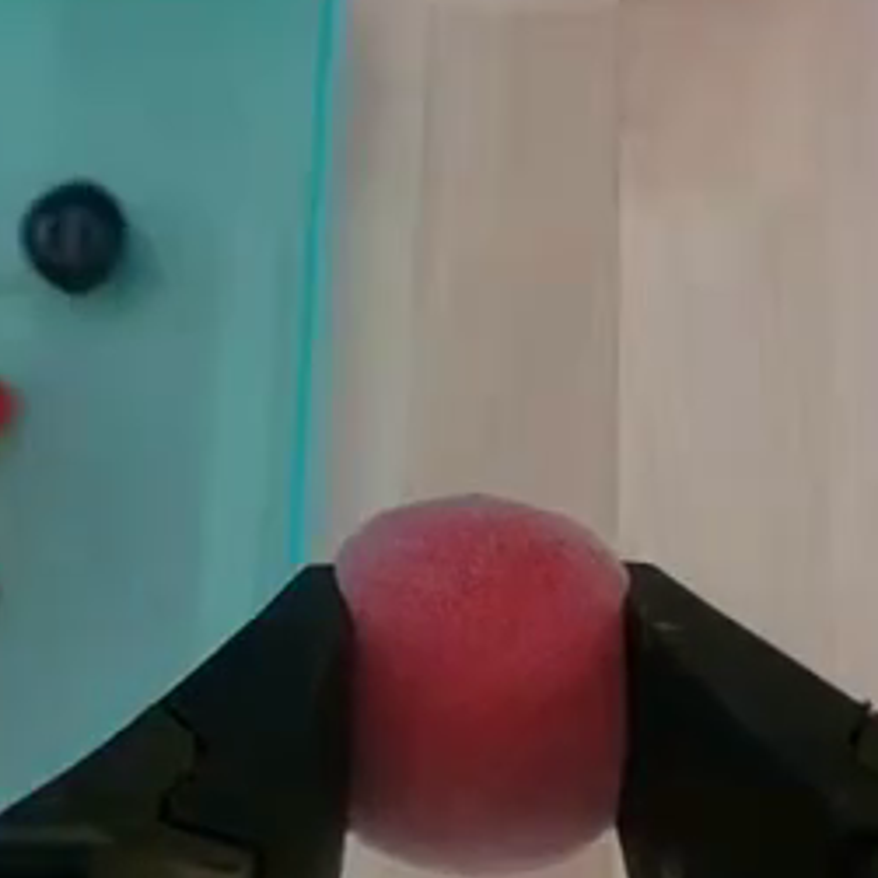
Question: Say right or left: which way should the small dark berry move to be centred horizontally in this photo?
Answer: right

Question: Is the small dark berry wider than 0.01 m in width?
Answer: yes

